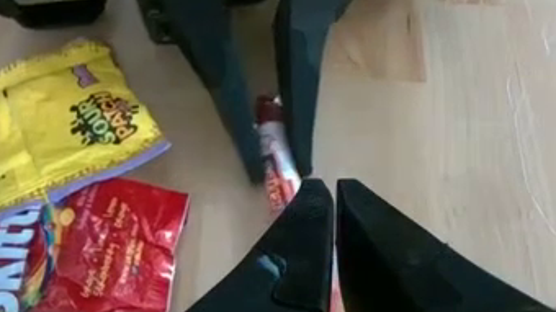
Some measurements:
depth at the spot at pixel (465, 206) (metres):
0.196
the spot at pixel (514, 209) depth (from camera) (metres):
0.197
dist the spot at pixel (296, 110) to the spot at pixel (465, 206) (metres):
0.072
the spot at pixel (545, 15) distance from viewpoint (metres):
0.243
